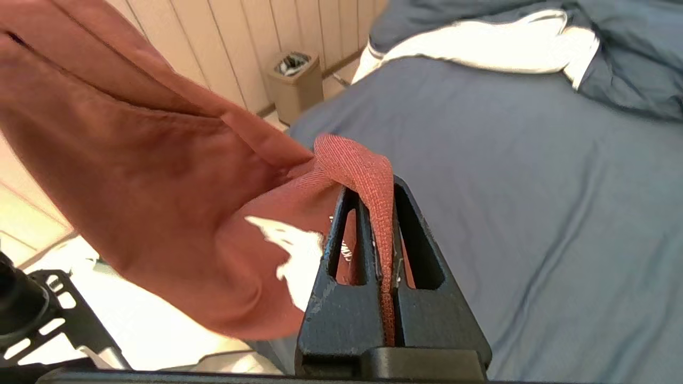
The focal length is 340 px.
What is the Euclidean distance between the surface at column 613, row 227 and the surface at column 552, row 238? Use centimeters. 11.4 cm.
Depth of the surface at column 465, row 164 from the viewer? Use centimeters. 72.8 cm.
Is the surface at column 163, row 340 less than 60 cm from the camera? No.
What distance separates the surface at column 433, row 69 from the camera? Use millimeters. 915 mm.
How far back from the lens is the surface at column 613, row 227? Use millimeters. 600 mm.
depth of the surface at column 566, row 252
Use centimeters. 58.2 cm.
